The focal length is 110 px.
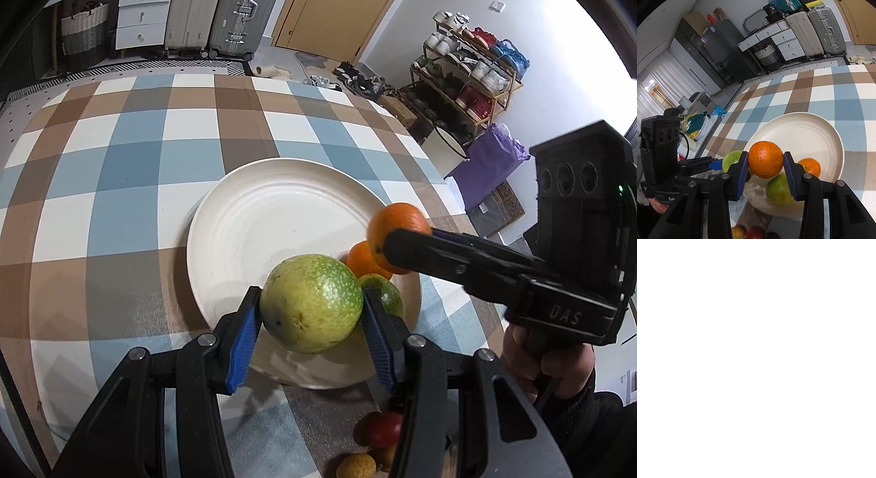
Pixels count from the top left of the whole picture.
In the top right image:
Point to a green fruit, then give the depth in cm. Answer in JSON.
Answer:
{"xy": [777, 191], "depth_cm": 12.0}

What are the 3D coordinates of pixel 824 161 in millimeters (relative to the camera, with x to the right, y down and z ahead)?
(108, 66, 148)

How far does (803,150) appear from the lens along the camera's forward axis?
0.185 metres

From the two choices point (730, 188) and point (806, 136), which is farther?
point (806, 136)

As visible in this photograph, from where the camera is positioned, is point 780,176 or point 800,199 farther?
point 780,176

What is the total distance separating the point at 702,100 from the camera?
169.5cm

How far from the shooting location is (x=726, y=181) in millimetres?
69

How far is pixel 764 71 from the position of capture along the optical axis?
199.1cm

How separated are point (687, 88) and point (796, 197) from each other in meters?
3.712

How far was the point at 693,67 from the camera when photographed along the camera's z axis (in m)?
2.599

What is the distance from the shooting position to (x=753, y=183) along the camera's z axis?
0.189 m

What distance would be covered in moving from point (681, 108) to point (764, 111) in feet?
7.106

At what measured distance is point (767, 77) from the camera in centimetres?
175.0

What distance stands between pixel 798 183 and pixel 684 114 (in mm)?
1607

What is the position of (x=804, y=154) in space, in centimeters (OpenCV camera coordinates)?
(8.4, 6.1, 17.9)

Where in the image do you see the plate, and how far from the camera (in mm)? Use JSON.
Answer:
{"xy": [804, 132], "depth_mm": 204}

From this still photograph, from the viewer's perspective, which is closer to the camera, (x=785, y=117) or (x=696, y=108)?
(x=785, y=117)

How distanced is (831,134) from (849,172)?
0.072m

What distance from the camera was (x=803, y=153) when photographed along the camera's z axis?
0.181 meters
